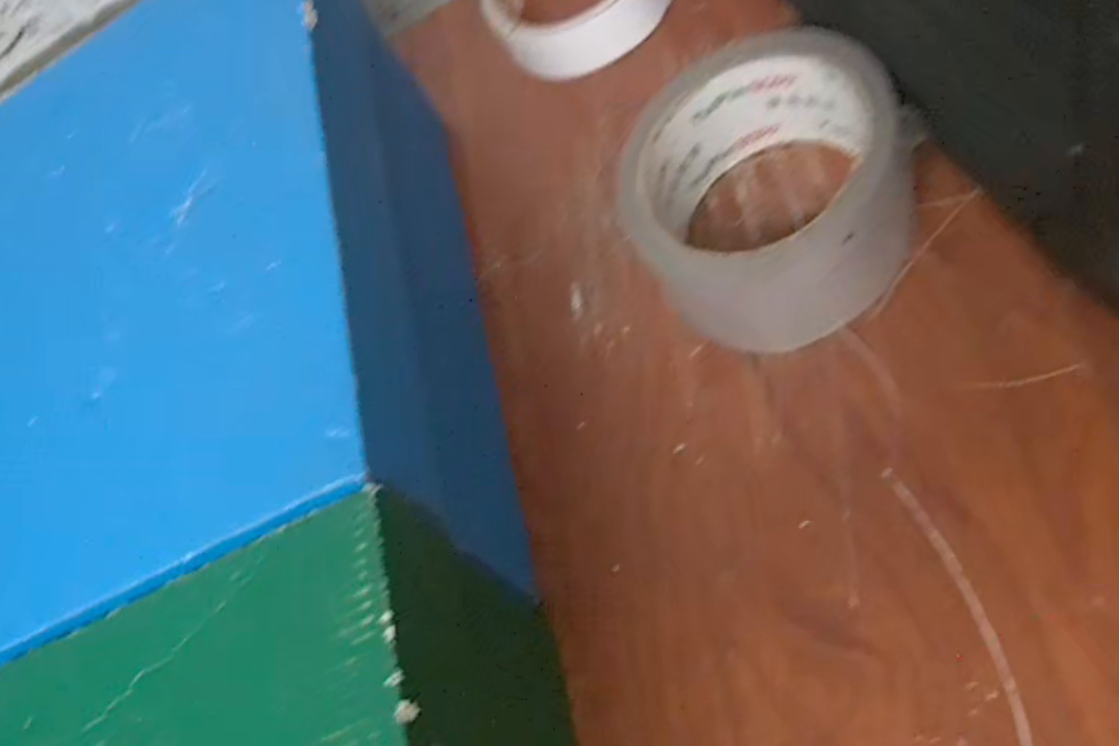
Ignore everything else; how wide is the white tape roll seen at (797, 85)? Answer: 9 centimetres
